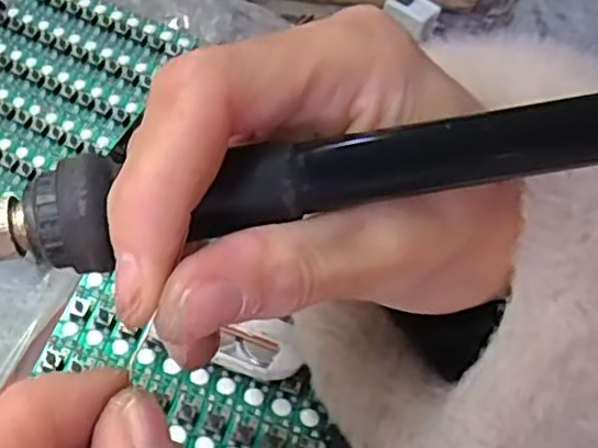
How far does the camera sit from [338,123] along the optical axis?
149 millimetres

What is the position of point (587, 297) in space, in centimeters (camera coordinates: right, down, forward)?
(5.5, 1.5, 16.1)

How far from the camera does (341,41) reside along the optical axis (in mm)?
143

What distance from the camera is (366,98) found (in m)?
0.15

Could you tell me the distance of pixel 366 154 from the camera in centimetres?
14.1

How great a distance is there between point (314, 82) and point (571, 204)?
5.9 cm

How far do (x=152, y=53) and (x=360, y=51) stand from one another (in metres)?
0.21

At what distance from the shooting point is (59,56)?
1.073 feet

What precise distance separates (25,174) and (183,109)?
0.635 feet

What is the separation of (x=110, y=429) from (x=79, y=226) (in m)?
0.04

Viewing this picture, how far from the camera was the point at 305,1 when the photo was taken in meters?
0.43

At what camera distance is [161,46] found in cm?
33.5

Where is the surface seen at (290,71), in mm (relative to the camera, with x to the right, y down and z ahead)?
(-3, -28, 137)

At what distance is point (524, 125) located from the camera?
146 millimetres

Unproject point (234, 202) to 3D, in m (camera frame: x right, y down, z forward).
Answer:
(-0.013, -0.004, 0.138)

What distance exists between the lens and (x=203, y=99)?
0.12 m
